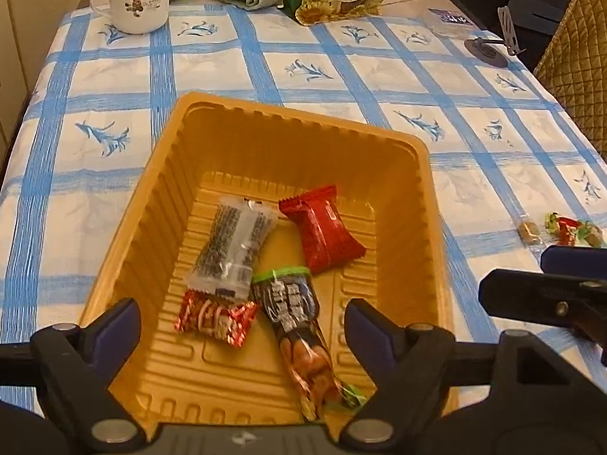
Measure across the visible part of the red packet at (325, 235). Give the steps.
Physical size ≈ 6.4 cm
Opposite edges: (305, 193), (340, 266)
Size in pixels = √((340 - 305)² + (266 - 193)²) = 81 px
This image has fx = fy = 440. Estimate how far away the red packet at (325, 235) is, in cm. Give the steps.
Depth = focal length × physical size / size in pixels = 440 × 6.4 / 81 = 34.8 cm
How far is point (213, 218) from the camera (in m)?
0.35
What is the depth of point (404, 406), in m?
0.07
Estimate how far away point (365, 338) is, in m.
0.11
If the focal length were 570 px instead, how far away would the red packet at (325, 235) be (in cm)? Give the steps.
Depth = focal length × physical size / size in pixels = 570 × 6.4 / 81 = 45.0 cm
